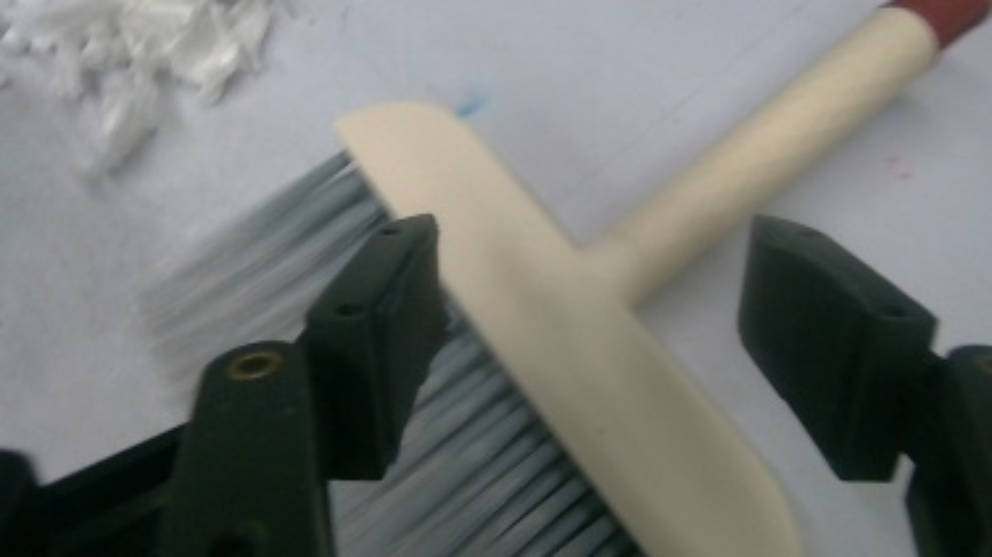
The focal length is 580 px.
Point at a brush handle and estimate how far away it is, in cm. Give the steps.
Location: (816, 112)
Edges: (770, 97), (818, 156)
Apparent size = √((818 − 770)² + (156 − 97)²) = 76 px
Actual size ≈ 2.3 cm
Depth = focal length × actual size / apparent size = 580 × 2.3 / 76 = 17.6 cm
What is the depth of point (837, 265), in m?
0.079
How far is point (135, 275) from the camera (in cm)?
16.2
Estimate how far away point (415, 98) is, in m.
0.191
